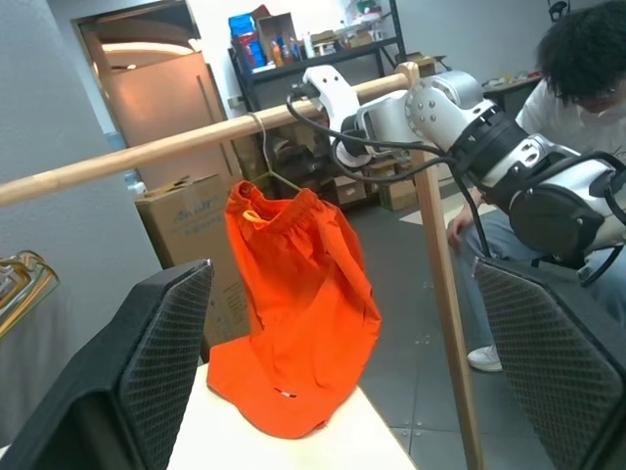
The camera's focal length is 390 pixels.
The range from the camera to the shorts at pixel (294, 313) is 19.8 inches.
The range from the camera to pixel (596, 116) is 34.7 inches.
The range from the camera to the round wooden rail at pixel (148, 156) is 17.6 inches.
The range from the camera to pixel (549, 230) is 11.9 inches.
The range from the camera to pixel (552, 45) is 31.8 inches.
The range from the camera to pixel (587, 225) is 11.1 inches.
